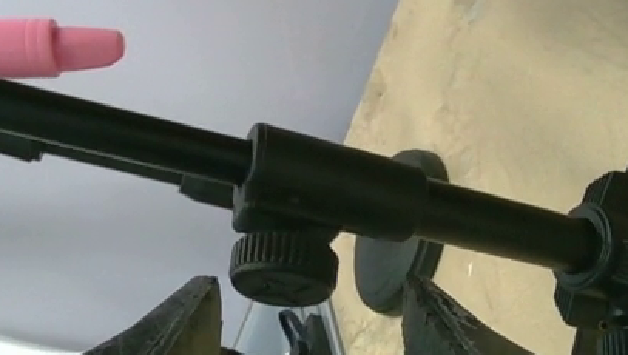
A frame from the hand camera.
Q1. What's the z-distance of the spot at 172,331 from the camera? Answer in millimetres. Use a full sentence.
A1. The spot at 172,331 lies at roughly 104 millimeters from the camera.

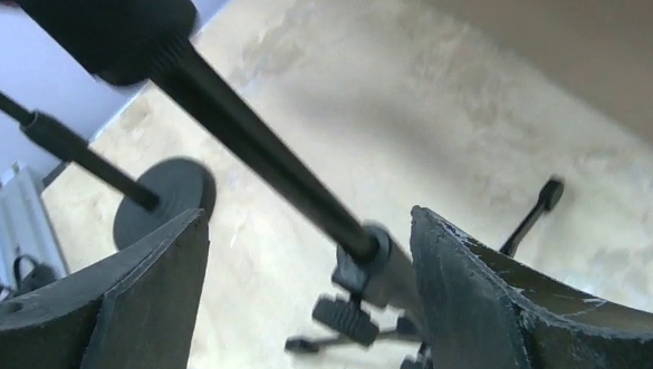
Q2. What's the z-distance of the spot at 396,352 from the camera? Answer in millimetres. Use a full sentence.
A2. The spot at 396,352 lies at roughly 296 millimeters from the camera.

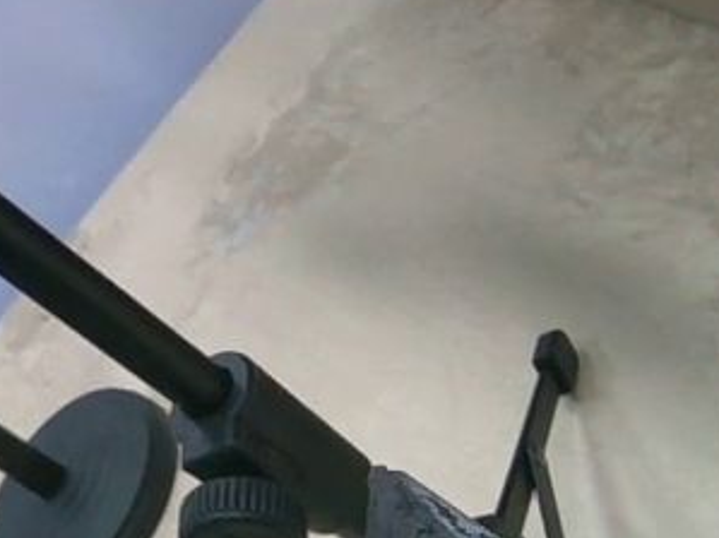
Q3. What's the z-distance of the spot at 676,476 from the camera? Answer in millimetres. Use a full sentence.
A3. The spot at 676,476 lies at roughly 305 millimeters from the camera.

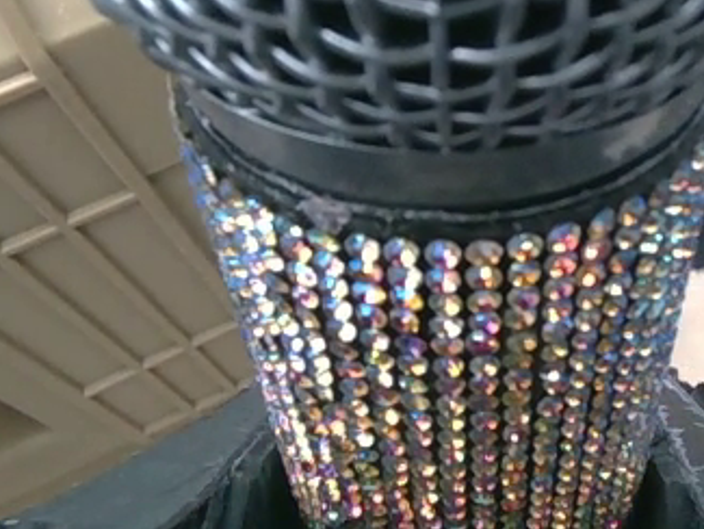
Q4. What's the z-distance of the spot at 261,458 from the camera? Answer in millimetres. Use a full sentence.
A4. The spot at 261,458 lies at roughly 95 millimeters from the camera.

